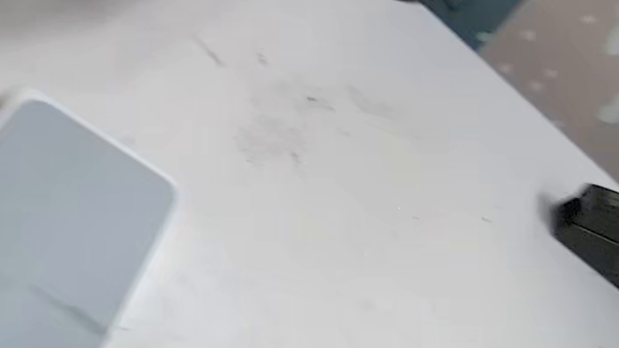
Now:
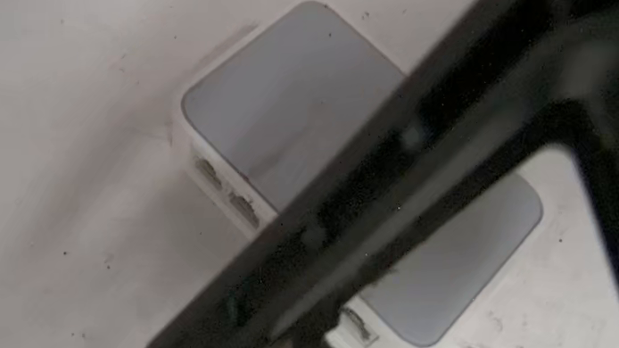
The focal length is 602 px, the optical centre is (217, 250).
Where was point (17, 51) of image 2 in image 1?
out of view
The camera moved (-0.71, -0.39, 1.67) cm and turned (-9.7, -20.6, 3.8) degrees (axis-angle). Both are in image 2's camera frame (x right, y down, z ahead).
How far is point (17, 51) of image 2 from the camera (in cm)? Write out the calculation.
Match in image 1: out of view, so can't triangulate
Estimated depth ~ 20.7 cm
